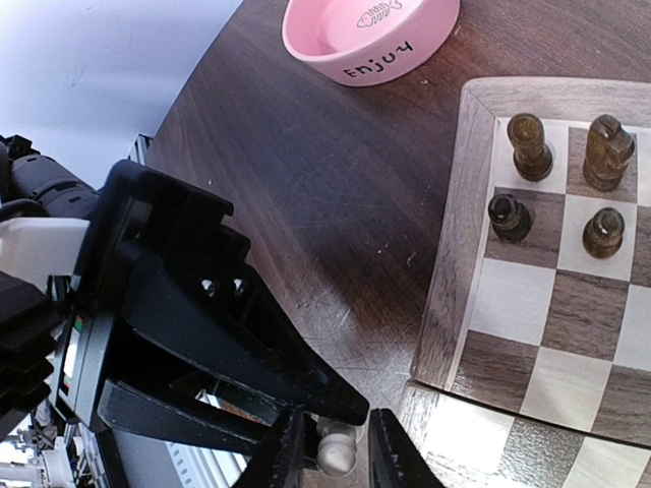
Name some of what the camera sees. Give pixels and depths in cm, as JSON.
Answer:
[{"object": "pink bowl", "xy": [387, 66], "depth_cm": 18.8}]

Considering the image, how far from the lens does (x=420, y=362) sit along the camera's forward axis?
13.9 centimetres

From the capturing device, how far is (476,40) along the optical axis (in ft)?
0.558

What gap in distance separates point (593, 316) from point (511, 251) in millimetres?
43

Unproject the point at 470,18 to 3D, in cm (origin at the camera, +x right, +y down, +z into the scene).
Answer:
(8.8, -14.0, 17.4)

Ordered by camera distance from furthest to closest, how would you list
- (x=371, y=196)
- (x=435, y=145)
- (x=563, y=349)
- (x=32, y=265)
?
(x=371, y=196) > (x=435, y=145) > (x=563, y=349) > (x=32, y=265)

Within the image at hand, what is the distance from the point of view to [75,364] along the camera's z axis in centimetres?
8.7

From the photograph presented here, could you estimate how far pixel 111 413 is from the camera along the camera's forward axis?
0.084m

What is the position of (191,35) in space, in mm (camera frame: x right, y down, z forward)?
(-199, -294, 406)

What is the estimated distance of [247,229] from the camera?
26.6 cm

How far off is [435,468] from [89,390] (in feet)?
0.459

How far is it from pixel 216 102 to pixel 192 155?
2.49 inches

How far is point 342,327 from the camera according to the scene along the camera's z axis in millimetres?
198

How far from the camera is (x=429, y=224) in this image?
6.89 inches

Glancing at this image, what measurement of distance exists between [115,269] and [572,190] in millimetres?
161

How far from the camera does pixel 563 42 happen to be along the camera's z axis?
137 mm

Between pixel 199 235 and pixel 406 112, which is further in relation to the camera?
pixel 406 112
